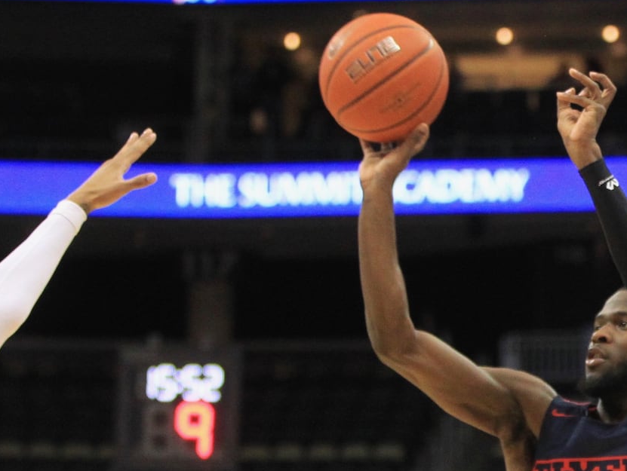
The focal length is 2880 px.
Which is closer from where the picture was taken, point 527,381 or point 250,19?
point 527,381

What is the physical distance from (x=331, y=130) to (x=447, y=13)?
8.15 feet

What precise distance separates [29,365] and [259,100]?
4.83 m

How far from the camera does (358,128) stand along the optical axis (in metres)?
8.93

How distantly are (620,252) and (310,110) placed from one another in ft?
96.2

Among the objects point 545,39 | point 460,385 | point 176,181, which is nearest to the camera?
point 460,385

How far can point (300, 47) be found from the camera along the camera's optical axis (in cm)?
4168

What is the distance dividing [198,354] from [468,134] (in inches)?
375

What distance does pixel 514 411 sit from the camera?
26.5 feet

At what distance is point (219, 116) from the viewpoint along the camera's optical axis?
1433 inches

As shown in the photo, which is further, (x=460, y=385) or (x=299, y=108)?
(x=299, y=108)

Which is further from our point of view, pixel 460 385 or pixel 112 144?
pixel 112 144

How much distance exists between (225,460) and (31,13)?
39.9ft

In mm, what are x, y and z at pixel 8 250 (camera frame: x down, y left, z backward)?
(206, 4161, -39302)

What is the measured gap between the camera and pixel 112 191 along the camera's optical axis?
331 inches

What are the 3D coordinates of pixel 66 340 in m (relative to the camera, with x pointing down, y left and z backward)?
(1.56, 3.67, -42.72)

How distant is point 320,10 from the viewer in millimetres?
35586

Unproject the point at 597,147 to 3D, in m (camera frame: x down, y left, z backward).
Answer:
(-0.23, -0.74, -7.53)

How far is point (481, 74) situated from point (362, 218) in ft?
114

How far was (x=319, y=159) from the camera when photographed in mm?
33523

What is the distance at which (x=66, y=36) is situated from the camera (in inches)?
1571

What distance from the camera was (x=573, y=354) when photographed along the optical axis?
35831mm

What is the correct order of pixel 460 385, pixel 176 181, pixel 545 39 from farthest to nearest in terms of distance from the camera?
pixel 545 39 → pixel 176 181 → pixel 460 385
